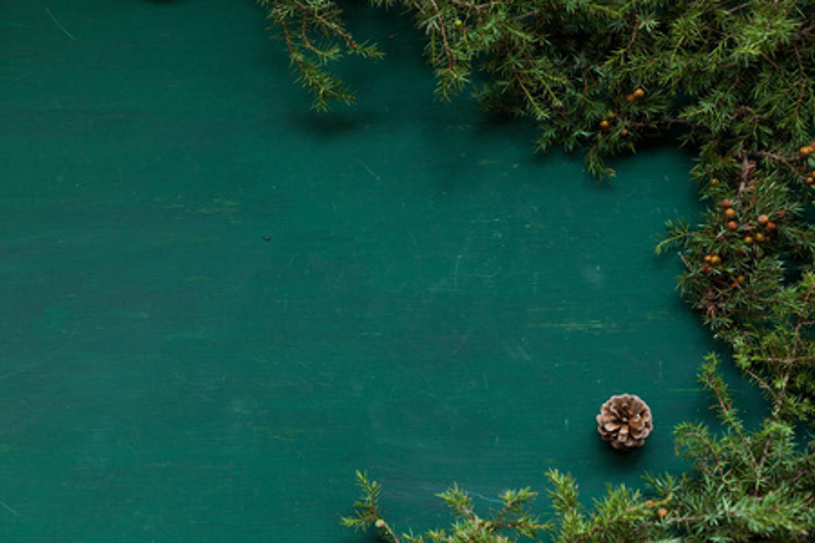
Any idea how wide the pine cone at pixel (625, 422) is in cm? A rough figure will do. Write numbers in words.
four centimetres
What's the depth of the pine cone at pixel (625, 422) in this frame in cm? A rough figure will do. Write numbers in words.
eighty-six centimetres
